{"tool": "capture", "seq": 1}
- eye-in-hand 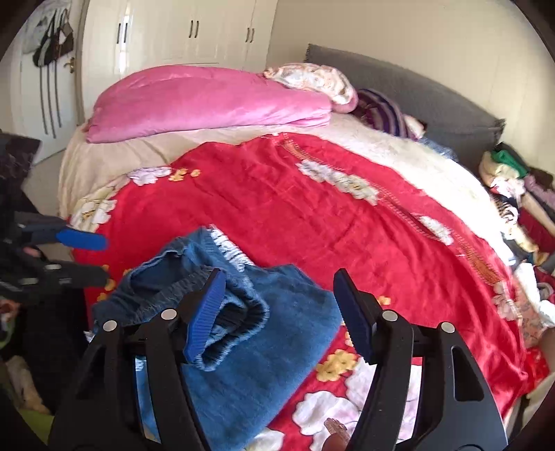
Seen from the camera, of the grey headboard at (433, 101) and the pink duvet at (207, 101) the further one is the grey headboard.
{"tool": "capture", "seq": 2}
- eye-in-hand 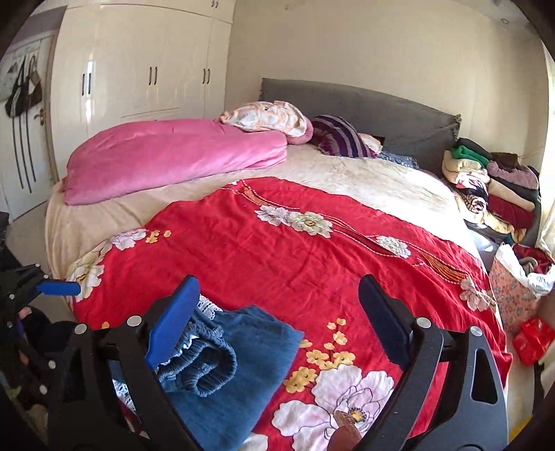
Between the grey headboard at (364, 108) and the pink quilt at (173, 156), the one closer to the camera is the pink quilt.
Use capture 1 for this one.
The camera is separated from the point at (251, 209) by 34.2cm.
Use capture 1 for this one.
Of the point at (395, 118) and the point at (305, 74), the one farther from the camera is the point at (395, 118).
